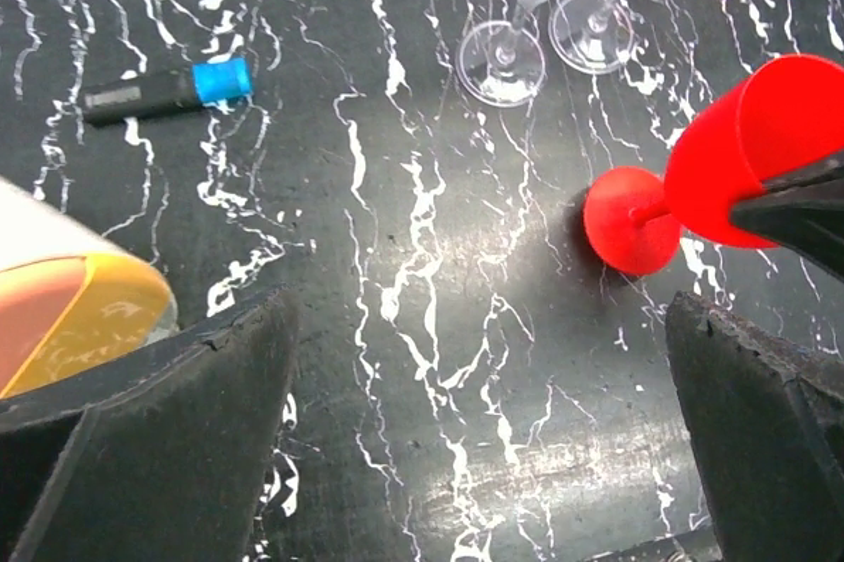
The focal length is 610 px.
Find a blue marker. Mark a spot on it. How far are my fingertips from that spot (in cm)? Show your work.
Where the fingertips would meet: at (480, 301), depth ≈ 14.9 cm
Blue marker: at (173, 91), depth ≈ 39.5 cm
Forward = object depth - fingertip depth = 39.5 - 14.9 = 24.6 cm
Right of the fingertips ≈ -20.3 cm
Down from the fingertips ≈ -10.7 cm
Total distance = √(forward² + right² + down²) = √(24.6² + (-20.3)² + (-10.7)²) = 33.6 cm
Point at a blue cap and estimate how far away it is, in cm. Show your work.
Pixel: (224, 77)
Edges: (194, 85), (250, 76)
Size in the image = √((250 - 194)² + (85 - 76)²) = 57 px
Actual size ≈ 3.6 cm
Depth = focal length × actual size / size in the image = 610 × 3.6 / 57 = 38.5 cm
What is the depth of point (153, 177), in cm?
39.6
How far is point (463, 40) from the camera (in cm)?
45.1
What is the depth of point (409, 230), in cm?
41.6
